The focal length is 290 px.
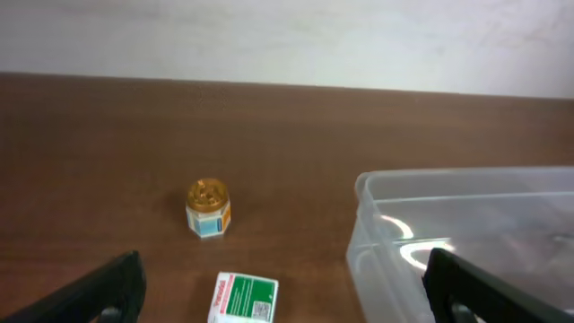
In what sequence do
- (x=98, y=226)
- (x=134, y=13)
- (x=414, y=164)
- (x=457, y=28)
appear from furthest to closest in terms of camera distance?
(x=457, y=28) > (x=134, y=13) > (x=414, y=164) > (x=98, y=226)

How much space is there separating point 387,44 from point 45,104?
639mm

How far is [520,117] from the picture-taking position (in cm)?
61.7

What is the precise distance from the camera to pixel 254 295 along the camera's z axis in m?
0.229

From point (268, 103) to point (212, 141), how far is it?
159 millimetres

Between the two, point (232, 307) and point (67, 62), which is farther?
point (67, 62)

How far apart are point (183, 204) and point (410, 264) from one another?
0.257 metres

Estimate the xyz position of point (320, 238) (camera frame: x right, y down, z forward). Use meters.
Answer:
(0.035, 0.083, 0.318)

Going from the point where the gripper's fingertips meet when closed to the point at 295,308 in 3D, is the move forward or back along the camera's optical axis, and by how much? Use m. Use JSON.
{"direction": "forward", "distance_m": 0.160}

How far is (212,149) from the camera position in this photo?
42.5 cm

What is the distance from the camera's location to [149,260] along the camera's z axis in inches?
10.88

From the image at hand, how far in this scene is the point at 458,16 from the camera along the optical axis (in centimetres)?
58.3

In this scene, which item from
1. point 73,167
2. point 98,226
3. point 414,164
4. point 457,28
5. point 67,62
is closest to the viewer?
point 98,226

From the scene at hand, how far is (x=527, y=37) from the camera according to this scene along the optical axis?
62.3cm

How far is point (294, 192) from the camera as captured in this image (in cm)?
37.1

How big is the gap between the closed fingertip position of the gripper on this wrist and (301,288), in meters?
0.194

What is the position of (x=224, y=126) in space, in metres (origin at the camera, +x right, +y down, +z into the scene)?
(-0.105, -0.059, 0.477)

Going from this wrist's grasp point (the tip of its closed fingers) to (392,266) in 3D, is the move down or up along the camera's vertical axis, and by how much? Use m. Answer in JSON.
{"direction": "down", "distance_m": 0.038}

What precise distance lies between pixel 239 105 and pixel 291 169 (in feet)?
0.650

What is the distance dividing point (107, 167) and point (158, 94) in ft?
0.702

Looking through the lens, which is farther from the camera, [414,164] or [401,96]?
[401,96]

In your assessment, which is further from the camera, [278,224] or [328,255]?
[278,224]

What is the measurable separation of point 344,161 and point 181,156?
0.769 ft

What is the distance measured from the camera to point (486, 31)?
23.90 inches

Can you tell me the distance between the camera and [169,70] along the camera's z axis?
0.587 m

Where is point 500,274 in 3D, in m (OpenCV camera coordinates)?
(0.222, 0.117, 0.302)

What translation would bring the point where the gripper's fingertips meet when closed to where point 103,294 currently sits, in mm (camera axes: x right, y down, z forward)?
(-47, 0, -21)
